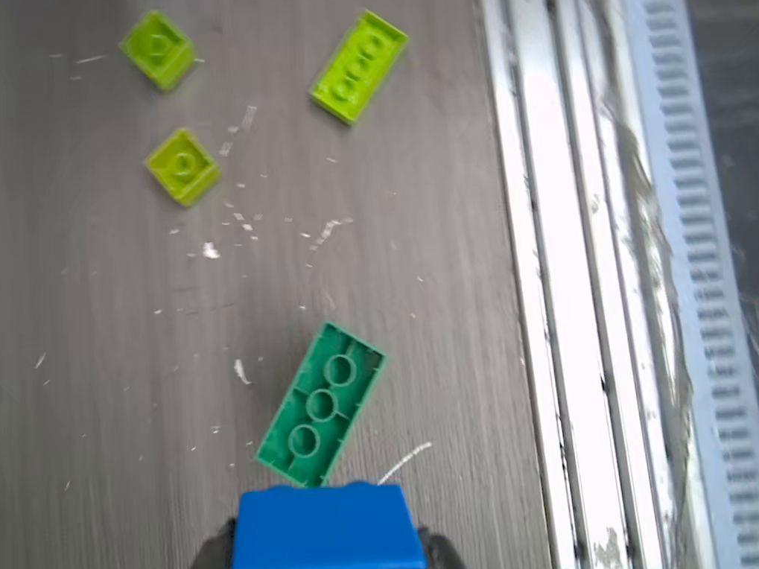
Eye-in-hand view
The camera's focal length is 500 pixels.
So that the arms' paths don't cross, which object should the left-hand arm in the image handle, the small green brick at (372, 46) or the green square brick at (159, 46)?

The green square brick.

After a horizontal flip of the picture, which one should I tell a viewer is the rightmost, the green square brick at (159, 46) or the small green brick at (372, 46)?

The green square brick.

